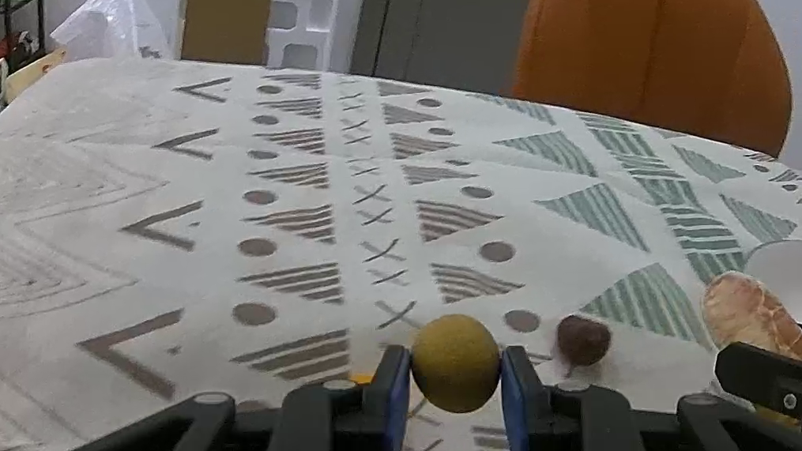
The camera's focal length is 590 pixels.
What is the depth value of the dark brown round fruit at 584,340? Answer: The camera is 26 cm from the dark brown round fruit at 584,340.
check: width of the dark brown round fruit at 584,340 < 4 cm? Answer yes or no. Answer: yes
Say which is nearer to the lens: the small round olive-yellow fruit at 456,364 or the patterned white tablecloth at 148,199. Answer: The small round olive-yellow fruit is closer to the camera.
